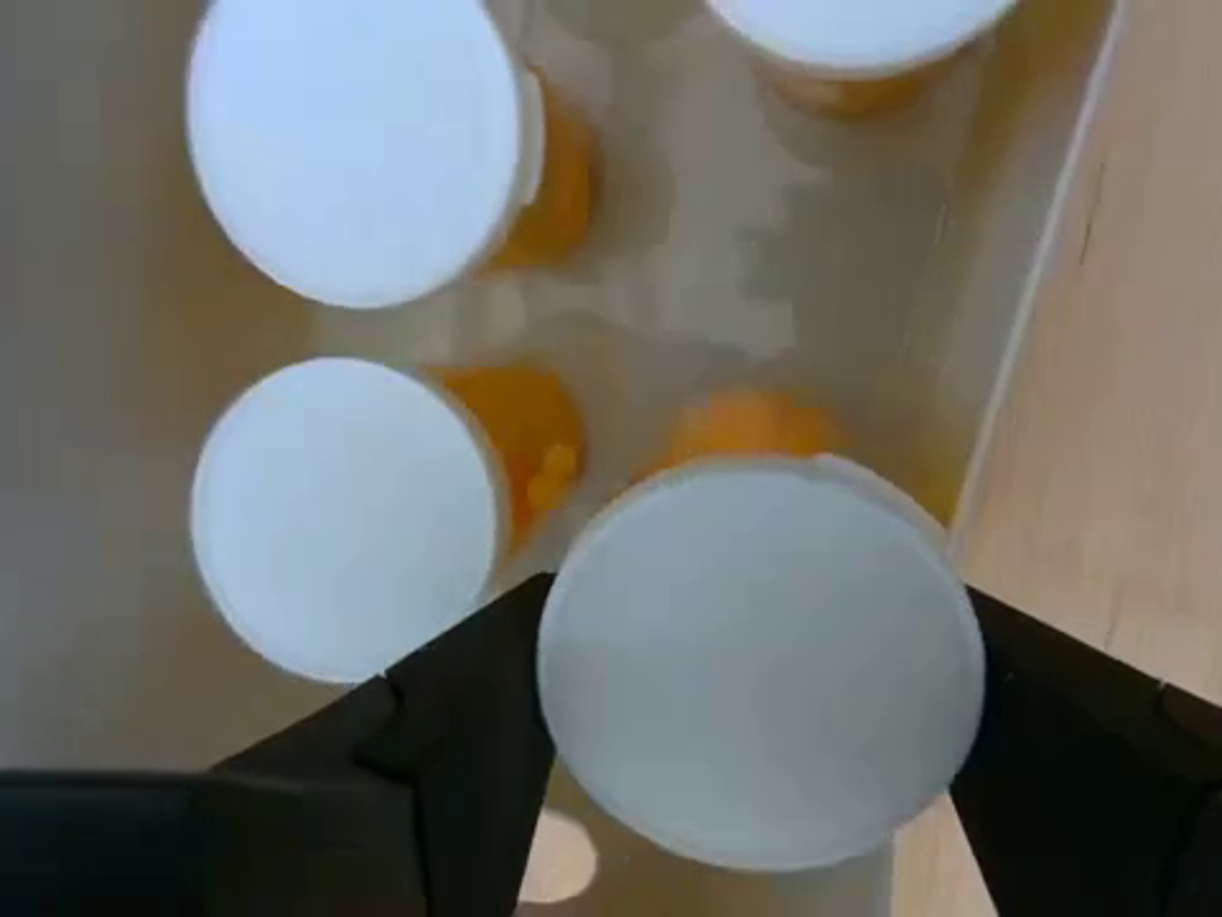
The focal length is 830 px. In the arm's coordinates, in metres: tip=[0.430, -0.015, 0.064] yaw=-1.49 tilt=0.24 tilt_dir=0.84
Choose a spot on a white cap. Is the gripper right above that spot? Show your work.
White cap: at (576, 668)
Where the gripper would land: (713, 610)
Gap right in the picture ≈ -0.011 m
Gap up in the picture ≈ 0.004 m
Picture right, in the arm's axes = (cos(yaw), sin(yaw)) = (cos(-1.49), sin(-1.49)) = (0.081, -0.997)
Picture up, in the arm's axes = (-sin(yaw), cos(yaw)) = (0.997, 0.081)
Move = gap right * picture right + gap up * picture up = -0.011 * (0.081, -0.997) + 0.004 * (0.997, 0.081) = (0.003, 0.011) m
New position = tip + move = (0.430, -0.015) + (0.003, 0.011) = (0.433, -0.004) m
Length of the move = sqrt(0.003^2 + 0.011^2) = 0.011 m
Lined up (within 0.02 m)? 0.011 < 0.02, so yes
